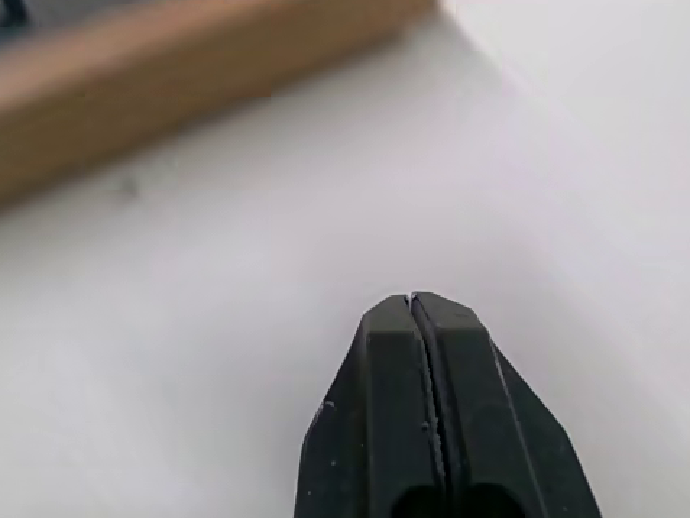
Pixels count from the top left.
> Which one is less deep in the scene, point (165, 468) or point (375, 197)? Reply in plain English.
In the comparison between point (165, 468) and point (375, 197), the closer to the camera is point (165, 468).
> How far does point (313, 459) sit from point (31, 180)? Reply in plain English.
In the real scene, point (31, 180) and point (313, 459) are separated by 7.7 cm, point to point.
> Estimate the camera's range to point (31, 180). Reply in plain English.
Looking through the camera, point (31, 180) is about 10.5 cm away.
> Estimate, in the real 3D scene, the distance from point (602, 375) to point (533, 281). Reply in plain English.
The distance separating point (602, 375) and point (533, 281) is roughly 2.1 cm.
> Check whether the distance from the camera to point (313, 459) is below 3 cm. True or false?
false
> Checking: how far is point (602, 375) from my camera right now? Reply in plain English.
The camera is separated from point (602, 375) by 9.9 cm.
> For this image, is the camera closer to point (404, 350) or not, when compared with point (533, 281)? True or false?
true
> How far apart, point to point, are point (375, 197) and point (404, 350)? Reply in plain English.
The vector from point (375, 197) to point (404, 350) has a length of 4.8 cm.
